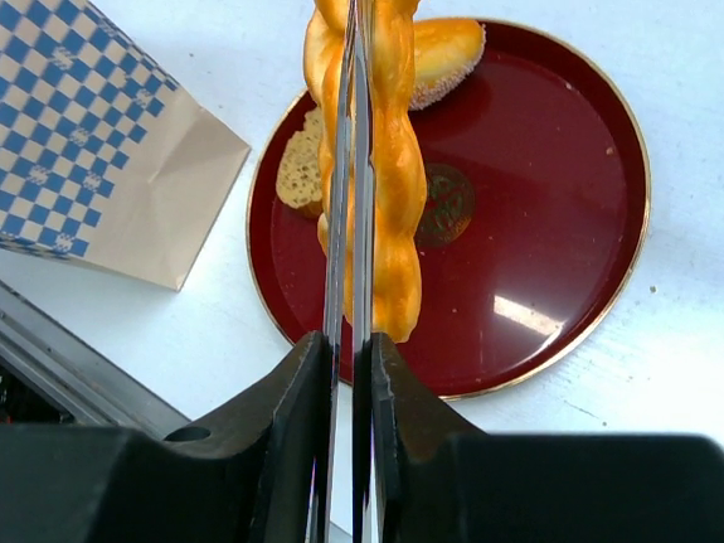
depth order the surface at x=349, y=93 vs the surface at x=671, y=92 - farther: surface at x=671, y=92
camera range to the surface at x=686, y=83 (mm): 353
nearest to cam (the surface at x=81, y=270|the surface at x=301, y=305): surface at x=301, y=305
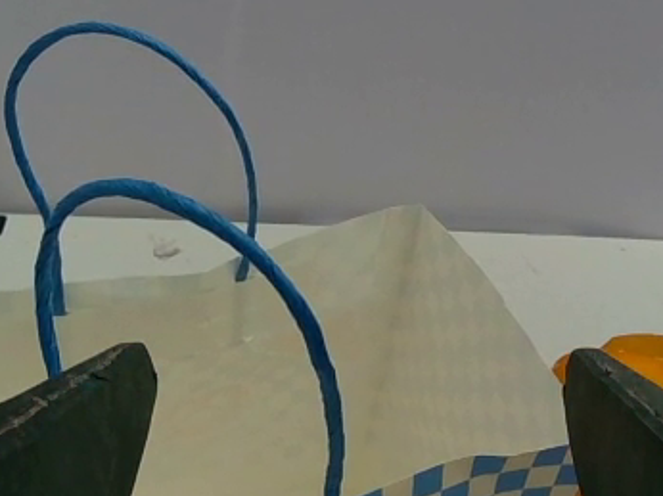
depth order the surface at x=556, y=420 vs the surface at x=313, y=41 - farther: surface at x=313, y=41
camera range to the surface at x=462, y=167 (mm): 787
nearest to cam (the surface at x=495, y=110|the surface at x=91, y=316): surface at x=91, y=316
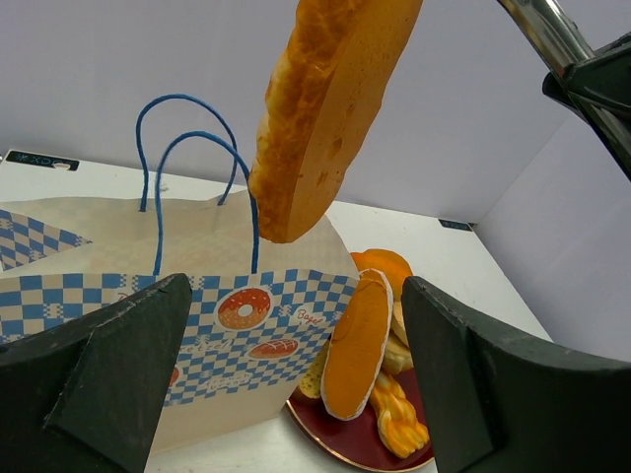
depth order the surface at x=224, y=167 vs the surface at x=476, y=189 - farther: surface at x=476, y=189
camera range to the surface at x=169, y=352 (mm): 127
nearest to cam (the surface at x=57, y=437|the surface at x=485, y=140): surface at x=57, y=437
